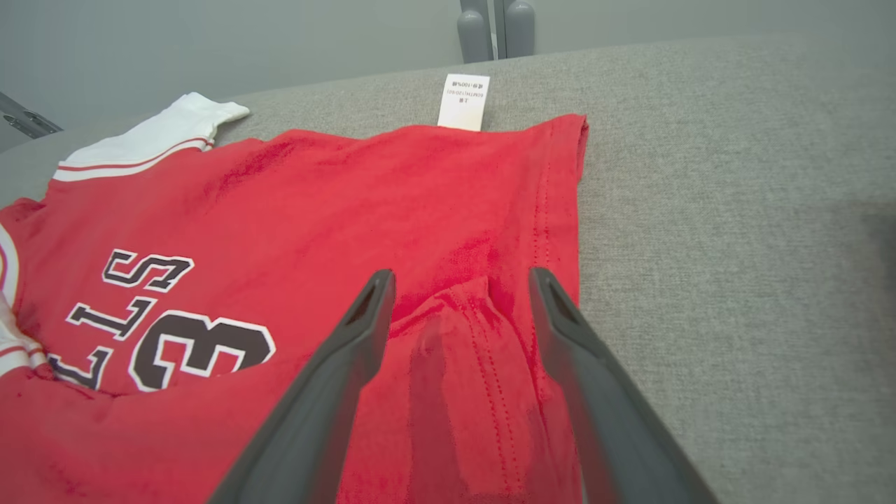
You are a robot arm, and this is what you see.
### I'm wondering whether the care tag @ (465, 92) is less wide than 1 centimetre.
No.

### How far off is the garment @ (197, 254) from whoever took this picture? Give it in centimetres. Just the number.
20.6

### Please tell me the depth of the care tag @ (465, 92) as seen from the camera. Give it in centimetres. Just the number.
20.1

